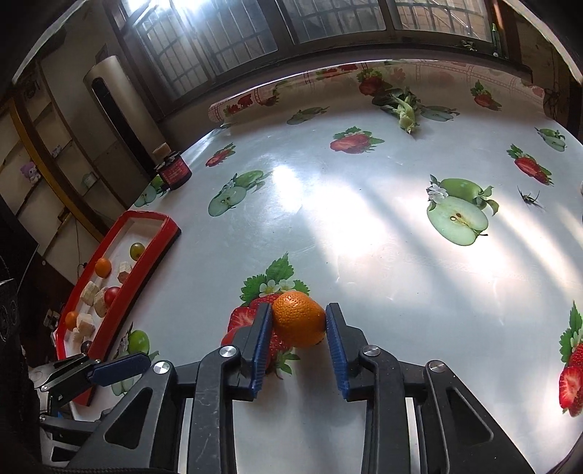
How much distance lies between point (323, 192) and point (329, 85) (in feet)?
1.173

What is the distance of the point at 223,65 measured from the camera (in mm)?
1178

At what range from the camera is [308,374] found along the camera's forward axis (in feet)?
0.414

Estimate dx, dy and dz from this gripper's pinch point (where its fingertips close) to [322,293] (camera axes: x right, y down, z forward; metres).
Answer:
(0.017, -0.006, 0.030)

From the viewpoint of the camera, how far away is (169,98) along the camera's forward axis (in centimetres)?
149.3

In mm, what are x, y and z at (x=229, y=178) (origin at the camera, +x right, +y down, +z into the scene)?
(-105, -113, 323)

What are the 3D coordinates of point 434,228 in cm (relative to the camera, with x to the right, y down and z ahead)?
(11.3, -1.9, 15.9)

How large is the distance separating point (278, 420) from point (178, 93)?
236.9cm

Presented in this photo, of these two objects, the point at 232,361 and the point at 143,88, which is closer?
the point at 232,361

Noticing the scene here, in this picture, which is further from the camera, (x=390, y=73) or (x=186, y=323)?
(x=390, y=73)

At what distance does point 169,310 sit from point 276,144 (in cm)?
30.0

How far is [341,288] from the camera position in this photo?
0.513ft

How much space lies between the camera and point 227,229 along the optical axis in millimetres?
241

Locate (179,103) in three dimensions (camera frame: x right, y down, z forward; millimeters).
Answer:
(-1039, -1309, 1463)

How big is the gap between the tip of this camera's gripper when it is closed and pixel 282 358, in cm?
3.8

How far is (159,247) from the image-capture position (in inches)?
9.57

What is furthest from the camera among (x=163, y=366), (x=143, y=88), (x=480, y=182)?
(x=143, y=88)

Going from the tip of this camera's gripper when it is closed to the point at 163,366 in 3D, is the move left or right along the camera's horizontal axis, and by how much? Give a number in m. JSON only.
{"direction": "left", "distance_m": 0.050}

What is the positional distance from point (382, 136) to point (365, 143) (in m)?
0.033

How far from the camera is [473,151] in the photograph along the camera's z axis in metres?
0.200

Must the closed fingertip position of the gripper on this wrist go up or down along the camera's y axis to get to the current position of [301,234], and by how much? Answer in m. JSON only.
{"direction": "up", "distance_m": 0.052}

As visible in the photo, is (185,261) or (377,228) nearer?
(377,228)

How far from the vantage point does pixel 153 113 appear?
1440 millimetres

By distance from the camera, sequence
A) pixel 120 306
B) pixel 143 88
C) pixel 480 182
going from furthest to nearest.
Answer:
pixel 143 88, pixel 120 306, pixel 480 182

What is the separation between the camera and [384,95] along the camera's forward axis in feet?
1.087

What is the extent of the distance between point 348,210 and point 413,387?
0.164 metres

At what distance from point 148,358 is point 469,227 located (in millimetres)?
285
